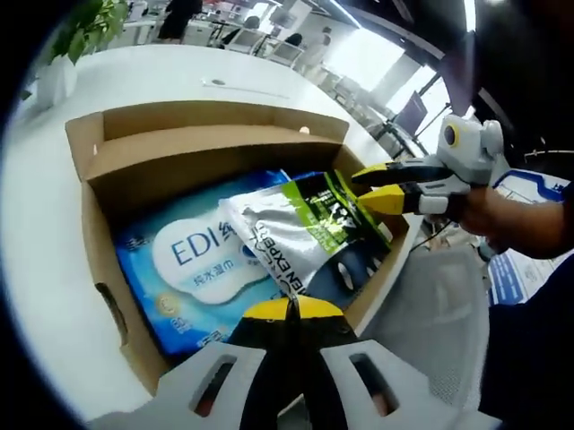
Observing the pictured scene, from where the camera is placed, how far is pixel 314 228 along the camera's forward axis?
16.1 centimetres

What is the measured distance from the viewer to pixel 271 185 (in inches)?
7.00

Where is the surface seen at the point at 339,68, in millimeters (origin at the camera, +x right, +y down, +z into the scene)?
(1182, -3776, 3775)

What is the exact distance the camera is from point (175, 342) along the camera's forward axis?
0.086m

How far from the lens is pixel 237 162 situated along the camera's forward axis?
15.2 cm

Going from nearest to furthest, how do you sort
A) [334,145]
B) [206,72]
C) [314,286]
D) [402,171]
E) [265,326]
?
[265,326] → [314,286] → [402,171] → [334,145] → [206,72]

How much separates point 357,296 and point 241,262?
0.100m

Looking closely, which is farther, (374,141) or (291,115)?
(374,141)

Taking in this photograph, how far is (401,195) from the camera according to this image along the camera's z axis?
6.31 inches

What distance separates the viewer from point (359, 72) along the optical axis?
3626 millimetres

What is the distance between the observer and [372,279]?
0.161 metres

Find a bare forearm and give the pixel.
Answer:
(528, 224)

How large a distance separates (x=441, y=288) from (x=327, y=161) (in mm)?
289

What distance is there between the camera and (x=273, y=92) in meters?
0.505

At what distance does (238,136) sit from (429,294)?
36.2cm

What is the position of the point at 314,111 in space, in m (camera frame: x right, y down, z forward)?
(0.069, -0.345, 0.575)

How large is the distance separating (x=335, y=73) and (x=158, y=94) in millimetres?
4915

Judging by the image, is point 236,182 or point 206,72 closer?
point 236,182
